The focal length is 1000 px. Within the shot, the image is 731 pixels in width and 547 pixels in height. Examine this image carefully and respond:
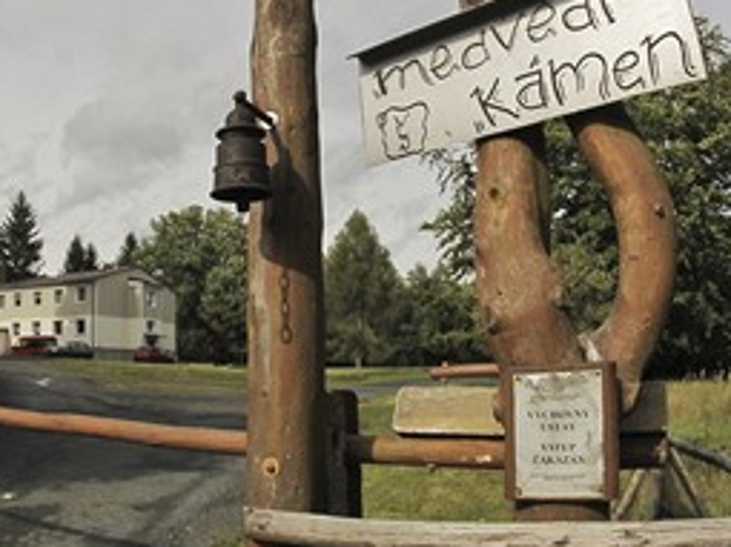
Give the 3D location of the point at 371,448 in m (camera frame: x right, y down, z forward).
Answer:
(0.01, 0.72, 4.19)

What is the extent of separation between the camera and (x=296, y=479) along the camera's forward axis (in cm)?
399

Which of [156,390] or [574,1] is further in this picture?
[156,390]

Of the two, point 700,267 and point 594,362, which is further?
point 700,267

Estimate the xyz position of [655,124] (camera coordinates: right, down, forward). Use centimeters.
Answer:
(699, -367, 2467)

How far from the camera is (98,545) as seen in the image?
780cm

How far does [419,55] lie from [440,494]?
604 cm

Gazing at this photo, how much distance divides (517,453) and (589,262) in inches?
752

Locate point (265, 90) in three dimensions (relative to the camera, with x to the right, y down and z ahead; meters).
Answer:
(-0.43, -0.78, 4.16)

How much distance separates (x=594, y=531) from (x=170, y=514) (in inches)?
252

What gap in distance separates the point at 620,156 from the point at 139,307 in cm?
7145

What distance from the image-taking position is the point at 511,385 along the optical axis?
12.0ft

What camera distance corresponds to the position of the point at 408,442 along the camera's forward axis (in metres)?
4.05

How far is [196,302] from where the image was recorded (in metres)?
77.3

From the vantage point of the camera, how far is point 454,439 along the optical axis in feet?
12.9

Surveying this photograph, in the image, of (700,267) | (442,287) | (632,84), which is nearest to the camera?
(632,84)

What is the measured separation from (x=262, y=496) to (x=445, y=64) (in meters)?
1.87

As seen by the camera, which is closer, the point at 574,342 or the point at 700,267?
the point at 574,342

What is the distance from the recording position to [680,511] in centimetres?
722

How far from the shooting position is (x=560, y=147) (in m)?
25.7

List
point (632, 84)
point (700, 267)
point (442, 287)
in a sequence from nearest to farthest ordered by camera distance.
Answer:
point (632, 84) < point (700, 267) < point (442, 287)

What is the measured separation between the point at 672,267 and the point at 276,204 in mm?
1523

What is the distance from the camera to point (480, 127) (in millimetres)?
3865
